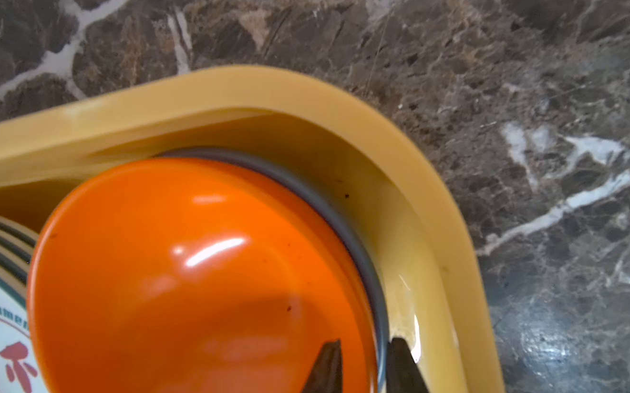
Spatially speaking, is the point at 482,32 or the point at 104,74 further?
the point at 104,74

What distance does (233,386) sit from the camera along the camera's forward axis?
13.3 cm

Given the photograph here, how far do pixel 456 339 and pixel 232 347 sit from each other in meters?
0.094

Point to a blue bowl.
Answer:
(367, 262)

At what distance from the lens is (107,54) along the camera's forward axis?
164 mm

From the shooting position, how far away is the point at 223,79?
68 mm

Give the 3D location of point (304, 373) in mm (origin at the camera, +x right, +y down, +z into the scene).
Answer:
(-3, 57, 116)

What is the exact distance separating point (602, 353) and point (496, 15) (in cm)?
14.1

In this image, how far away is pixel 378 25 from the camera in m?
0.121

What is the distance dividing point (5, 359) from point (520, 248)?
0.254m

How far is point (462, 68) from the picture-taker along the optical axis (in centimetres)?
11.5

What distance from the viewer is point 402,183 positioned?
6.2 centimetres

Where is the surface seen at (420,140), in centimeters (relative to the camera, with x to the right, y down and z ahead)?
(4.4, -2.2, 12.7)

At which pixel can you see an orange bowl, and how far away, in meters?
(184, 287), 0.132 meters

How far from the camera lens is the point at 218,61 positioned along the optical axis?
147mm

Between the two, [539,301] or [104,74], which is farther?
[104,74]

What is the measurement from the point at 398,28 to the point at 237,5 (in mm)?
69

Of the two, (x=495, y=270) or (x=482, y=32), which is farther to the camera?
(x=495, y=270)

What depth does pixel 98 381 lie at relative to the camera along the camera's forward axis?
12.8cm

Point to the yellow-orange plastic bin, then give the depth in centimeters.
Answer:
(254,89), 6.7 centimeters
